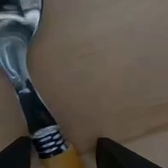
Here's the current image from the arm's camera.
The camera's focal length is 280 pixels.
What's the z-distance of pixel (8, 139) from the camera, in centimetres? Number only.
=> 10.4
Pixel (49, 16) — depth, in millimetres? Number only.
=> 96
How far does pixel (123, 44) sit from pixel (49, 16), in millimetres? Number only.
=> 28
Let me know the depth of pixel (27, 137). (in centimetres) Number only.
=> 10.0
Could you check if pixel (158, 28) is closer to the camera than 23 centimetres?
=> yes
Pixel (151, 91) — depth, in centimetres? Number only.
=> 11.1
